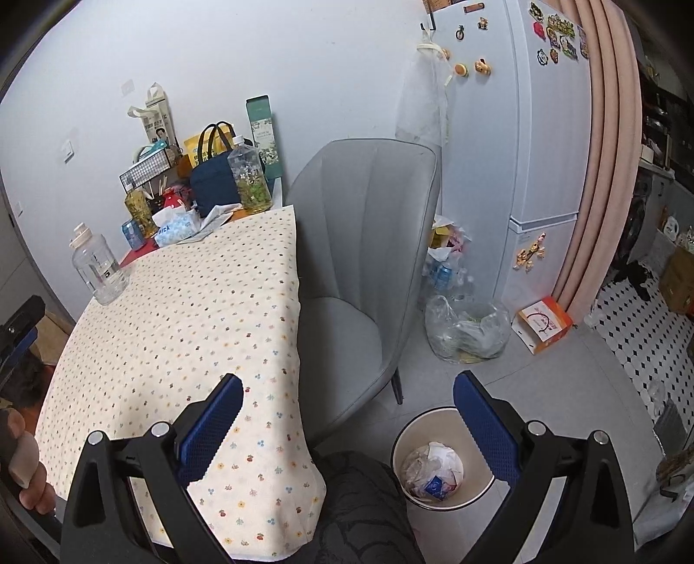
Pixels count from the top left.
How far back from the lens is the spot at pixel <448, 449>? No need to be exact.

Around 64 centimetres.

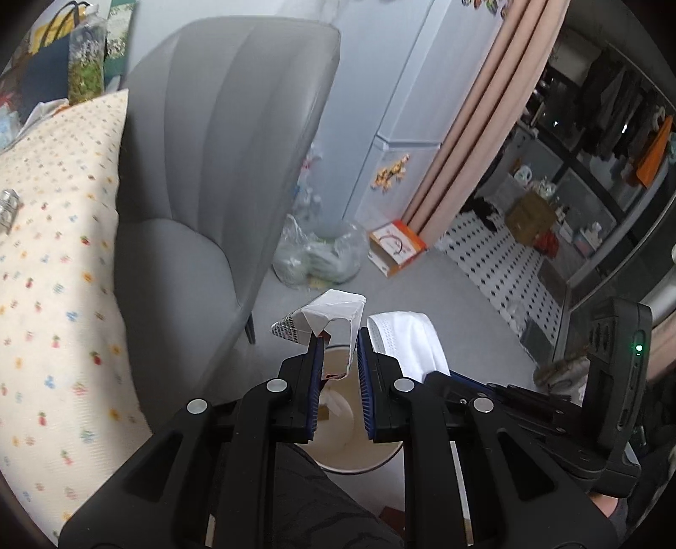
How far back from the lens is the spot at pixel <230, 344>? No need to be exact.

Around 41 centimetres.

